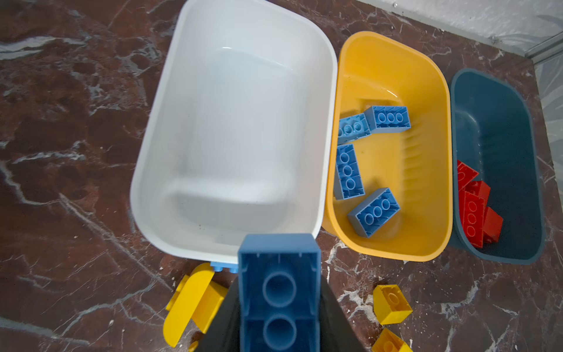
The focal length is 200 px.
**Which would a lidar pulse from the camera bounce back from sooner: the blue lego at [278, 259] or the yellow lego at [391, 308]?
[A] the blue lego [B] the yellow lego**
A

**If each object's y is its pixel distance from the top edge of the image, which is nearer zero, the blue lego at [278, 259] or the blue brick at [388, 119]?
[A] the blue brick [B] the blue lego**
A

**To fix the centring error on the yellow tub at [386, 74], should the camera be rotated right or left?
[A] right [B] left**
A

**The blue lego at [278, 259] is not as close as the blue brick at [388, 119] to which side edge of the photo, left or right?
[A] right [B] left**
A

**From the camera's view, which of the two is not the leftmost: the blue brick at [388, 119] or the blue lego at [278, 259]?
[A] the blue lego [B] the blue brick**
B

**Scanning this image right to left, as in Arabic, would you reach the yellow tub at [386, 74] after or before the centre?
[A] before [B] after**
A

